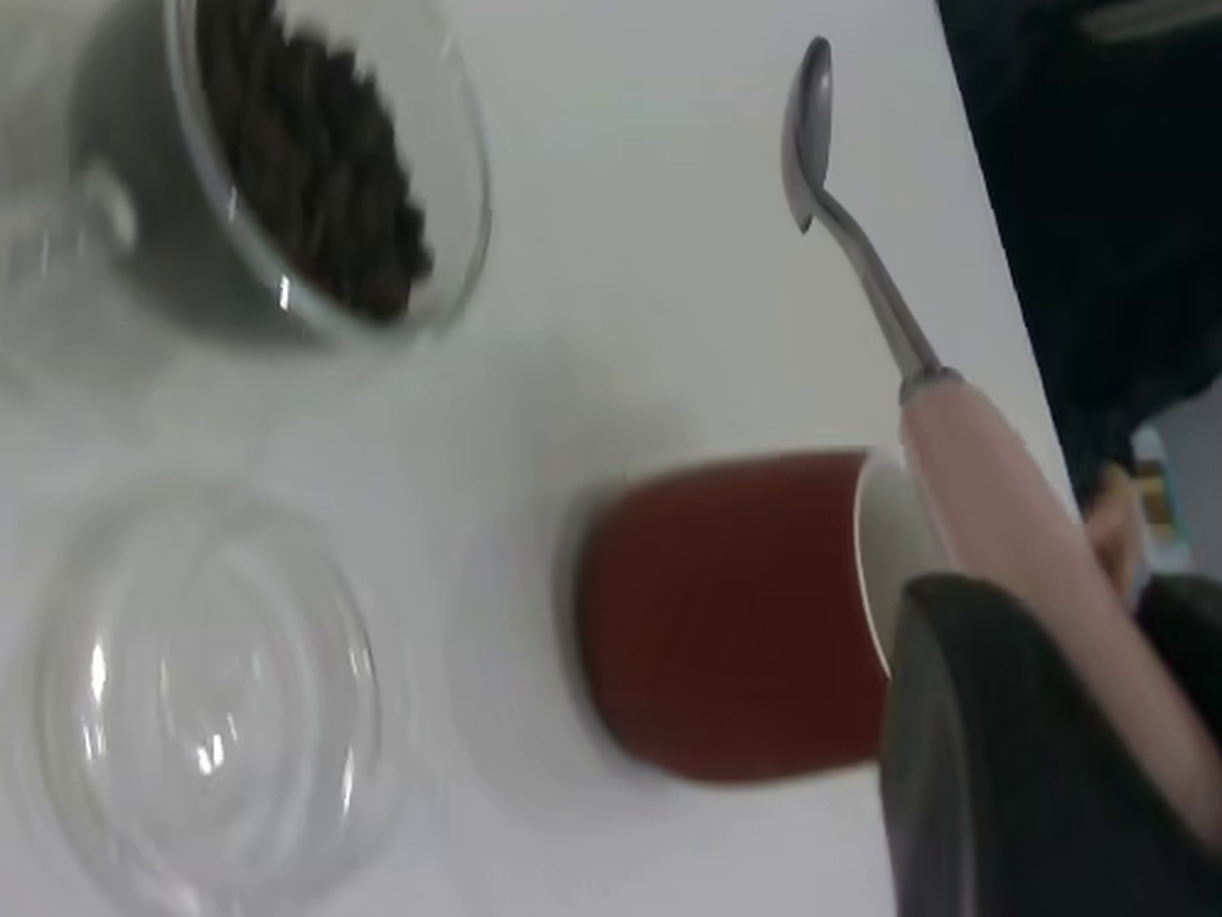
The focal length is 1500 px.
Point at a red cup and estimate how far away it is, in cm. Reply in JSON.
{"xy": [741, 583], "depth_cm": 39.9}
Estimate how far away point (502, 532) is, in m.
0.421
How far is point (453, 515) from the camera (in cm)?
40.5
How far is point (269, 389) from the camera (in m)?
0.359
